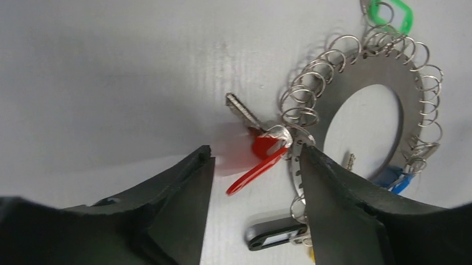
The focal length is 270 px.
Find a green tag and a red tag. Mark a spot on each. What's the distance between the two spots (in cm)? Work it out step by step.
Green tag: pixel (380, 13), depth: about 18.5 cm
Red tag: pixel (264, 165), depth: about 16.5 cm
Offset in the image plane: about 12.9 cm
Depth offset = 18.5 - 16.5 = 2.0 cm
Straight-line distance = sqrt(offset in the image plane^2 + depth offset^2) = sqrt(12.9^2 + 2.0^2) = 13.1 cm
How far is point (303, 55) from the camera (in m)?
0.165
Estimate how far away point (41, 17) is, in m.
0.104
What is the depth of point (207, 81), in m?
0.142
